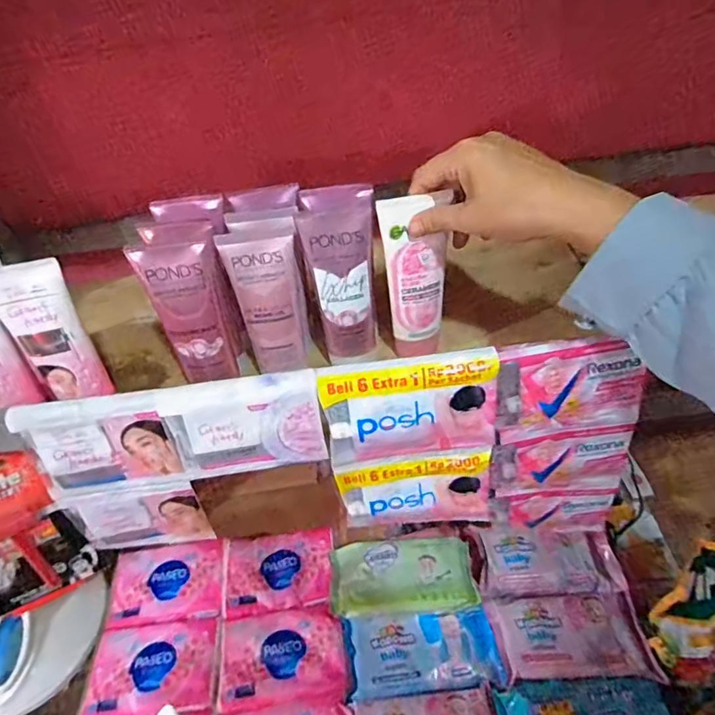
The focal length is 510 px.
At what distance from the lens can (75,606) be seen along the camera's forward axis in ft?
3.011

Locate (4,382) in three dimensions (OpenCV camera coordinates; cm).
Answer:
(-29.3, 2.0, 42.5)

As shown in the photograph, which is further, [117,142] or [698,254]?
[117,142]

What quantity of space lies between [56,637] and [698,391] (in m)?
1.041

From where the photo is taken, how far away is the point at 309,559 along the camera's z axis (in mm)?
741

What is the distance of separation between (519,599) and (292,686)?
299 millimetres

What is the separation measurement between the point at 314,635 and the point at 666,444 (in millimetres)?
642

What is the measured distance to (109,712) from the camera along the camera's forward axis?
0.616 m

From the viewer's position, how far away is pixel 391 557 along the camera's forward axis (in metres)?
0.681

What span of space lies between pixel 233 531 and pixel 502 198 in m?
0.737

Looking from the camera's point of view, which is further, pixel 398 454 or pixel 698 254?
pixel 398 454

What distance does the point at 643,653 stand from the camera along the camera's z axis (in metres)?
0.594

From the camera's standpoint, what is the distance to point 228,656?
656 millimetres

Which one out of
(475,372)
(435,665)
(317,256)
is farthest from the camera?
(435,665)

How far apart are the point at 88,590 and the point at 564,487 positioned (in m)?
0.887

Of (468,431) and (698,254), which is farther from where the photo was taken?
(468,431)

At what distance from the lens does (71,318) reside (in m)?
0.398

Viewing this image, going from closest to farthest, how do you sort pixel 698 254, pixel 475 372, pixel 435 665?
pixel 698 254
pixel 475 372
pixel 435 665

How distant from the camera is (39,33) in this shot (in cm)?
53.3

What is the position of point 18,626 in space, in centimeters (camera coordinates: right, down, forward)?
(-57.1, 45.1, 86.2)

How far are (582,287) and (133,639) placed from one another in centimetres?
69.8

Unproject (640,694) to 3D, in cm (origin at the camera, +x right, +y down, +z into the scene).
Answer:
(31.2, 37.2, 56.5)

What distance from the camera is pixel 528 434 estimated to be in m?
0.409
